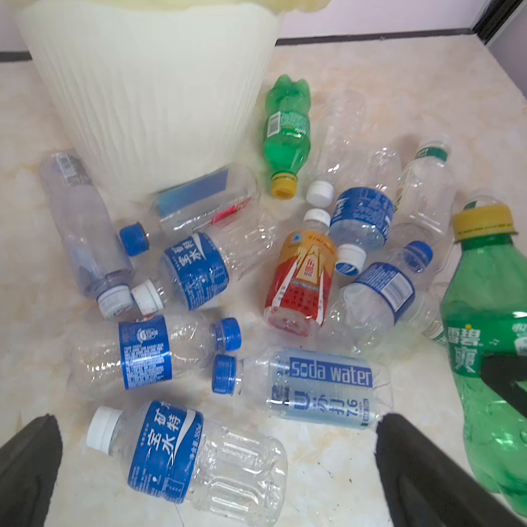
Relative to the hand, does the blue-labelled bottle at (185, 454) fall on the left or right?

left

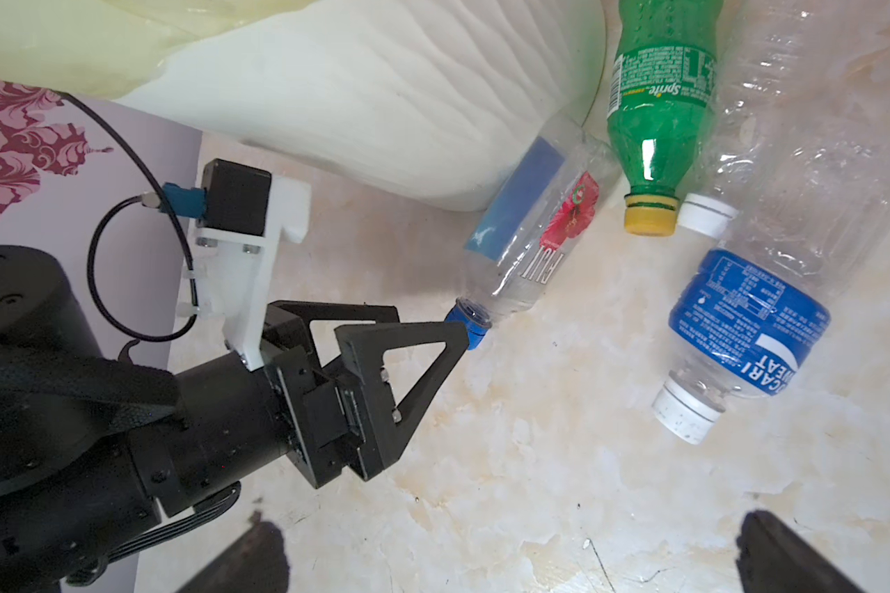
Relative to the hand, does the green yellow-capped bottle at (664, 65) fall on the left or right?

right

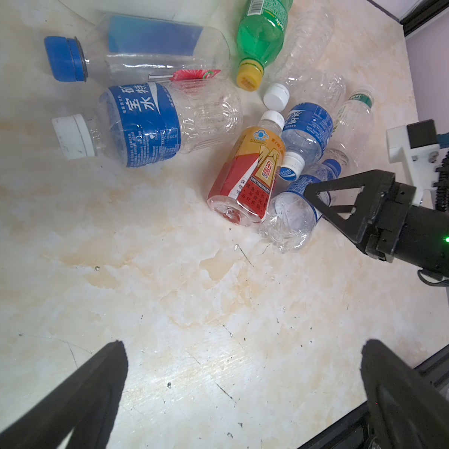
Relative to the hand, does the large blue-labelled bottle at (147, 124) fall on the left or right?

left

